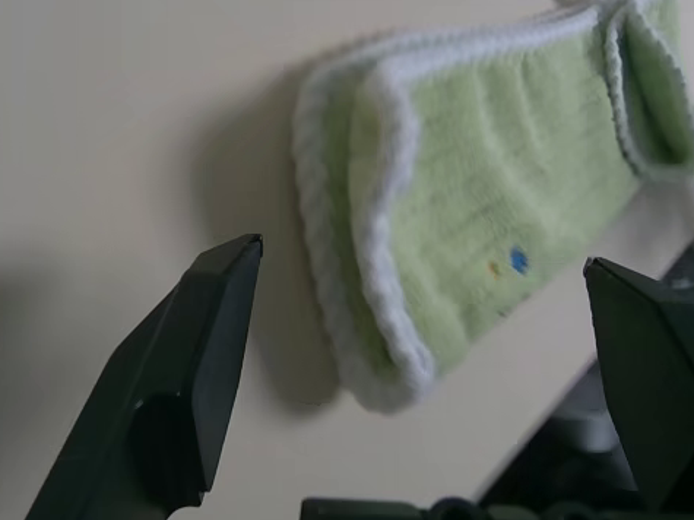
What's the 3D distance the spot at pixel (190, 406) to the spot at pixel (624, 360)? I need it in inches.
Around 2.9 in, point to point.

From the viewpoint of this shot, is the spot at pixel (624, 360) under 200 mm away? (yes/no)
yes

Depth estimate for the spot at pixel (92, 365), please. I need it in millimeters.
It's roughly 147 mm from the lens.

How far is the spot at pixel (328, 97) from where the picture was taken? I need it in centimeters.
It's roughly 17.8 cm from the lens.

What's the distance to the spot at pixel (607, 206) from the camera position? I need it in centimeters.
Somewhere near 29.5 cm.

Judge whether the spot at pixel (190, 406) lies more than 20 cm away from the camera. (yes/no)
no

